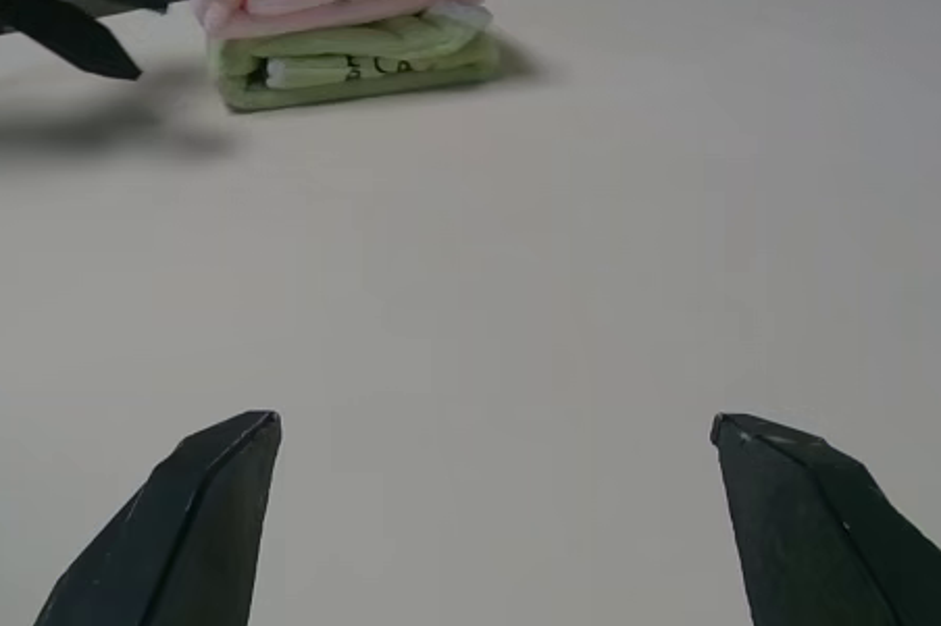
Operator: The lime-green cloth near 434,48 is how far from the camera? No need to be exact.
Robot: ~49 centimeters
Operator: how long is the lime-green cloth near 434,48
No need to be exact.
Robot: ~17 centimeters
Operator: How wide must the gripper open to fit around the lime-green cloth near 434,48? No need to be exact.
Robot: ~4 centimeters
